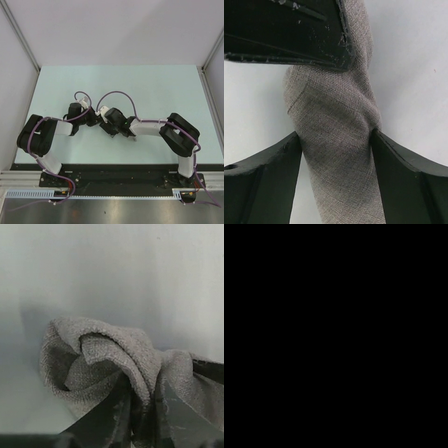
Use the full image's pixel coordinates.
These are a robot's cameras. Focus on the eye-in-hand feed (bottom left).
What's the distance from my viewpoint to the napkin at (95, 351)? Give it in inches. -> I'd say 5 inches.
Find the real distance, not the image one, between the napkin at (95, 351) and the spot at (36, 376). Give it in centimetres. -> I'd say 3 centimetres.
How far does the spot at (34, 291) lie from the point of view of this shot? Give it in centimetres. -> Looks like 14 centimetres.
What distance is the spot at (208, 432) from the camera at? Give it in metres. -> About 0.08 metres.
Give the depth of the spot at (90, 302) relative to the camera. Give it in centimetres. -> I'd estimate 16 centimetres.
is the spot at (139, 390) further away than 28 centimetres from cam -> no
